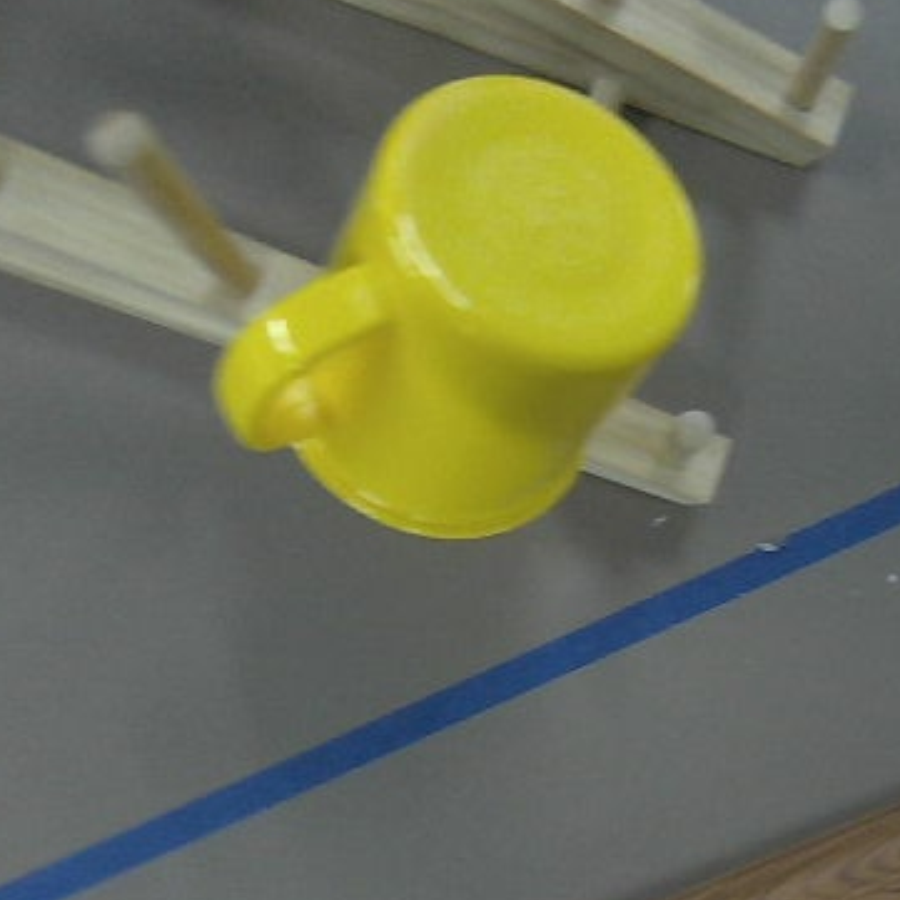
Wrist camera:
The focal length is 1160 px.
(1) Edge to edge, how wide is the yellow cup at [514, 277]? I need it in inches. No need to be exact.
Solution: 2 inches
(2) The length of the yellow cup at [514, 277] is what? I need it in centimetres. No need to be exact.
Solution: 10 centimetres
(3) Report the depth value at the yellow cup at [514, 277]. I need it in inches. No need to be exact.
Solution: 8 inches
